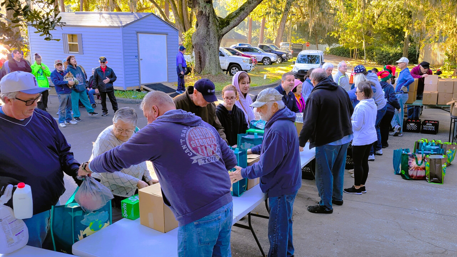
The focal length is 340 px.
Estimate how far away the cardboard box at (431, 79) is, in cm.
924.2
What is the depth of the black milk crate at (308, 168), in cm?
611.3
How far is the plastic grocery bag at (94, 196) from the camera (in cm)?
247.5
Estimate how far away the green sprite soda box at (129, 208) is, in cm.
277.3
